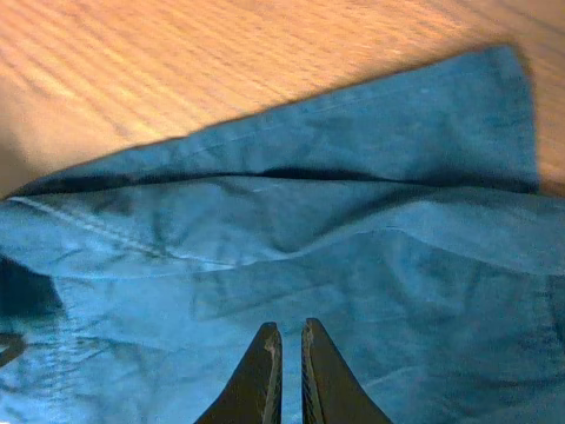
Checking: how far is the point at [407, 44] from my camera right now? Report lengths in metres.
Answer:
0.274 metres
Compute the depth of the point at [61, 225] in camera coordinates. Report lengths in metres.
Answer:
0.309 metres
Camera-to-point at [499, 100] range? Report lengths in metres.
Answer:
0.269 metres
